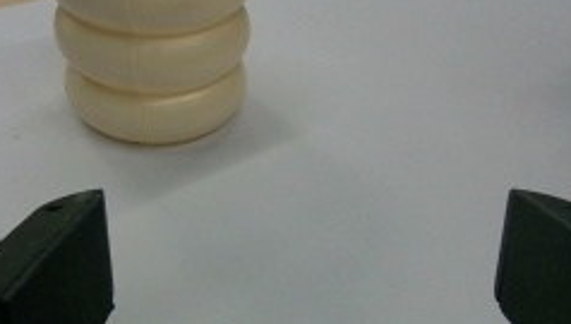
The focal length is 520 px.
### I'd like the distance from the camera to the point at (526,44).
approx. 44.0 cm

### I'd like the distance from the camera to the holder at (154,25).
approx. 23.4 cm

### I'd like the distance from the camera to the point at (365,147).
approx. 30.2 cm

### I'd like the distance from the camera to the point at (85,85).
approx. 26.7 cm

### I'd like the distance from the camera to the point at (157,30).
approx. 23.6 cm

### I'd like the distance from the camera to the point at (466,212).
approx. 26.9 cm

